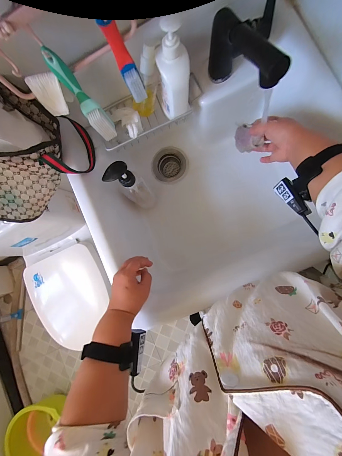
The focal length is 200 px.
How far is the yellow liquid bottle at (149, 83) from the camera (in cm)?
43.4
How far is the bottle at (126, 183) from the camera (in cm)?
51.0
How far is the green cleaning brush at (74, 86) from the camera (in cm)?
37.3
